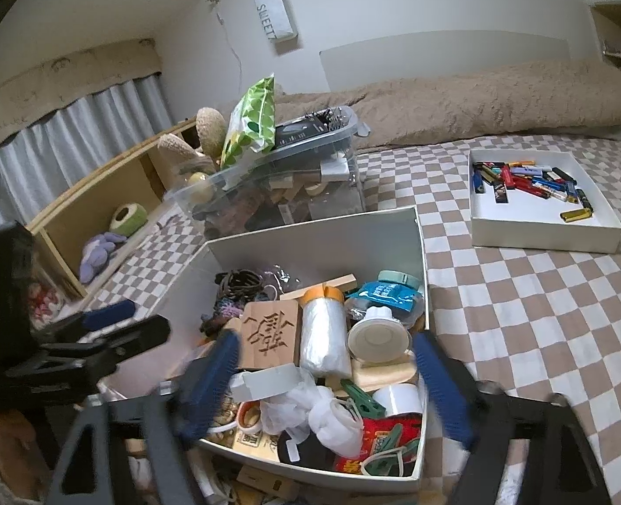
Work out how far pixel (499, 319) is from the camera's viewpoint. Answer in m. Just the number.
0.243
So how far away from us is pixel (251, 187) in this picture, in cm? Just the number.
44.5
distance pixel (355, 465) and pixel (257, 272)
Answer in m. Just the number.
0.280
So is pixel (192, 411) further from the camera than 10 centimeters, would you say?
No.
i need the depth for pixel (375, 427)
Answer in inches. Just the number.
6.9
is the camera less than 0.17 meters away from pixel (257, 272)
No.
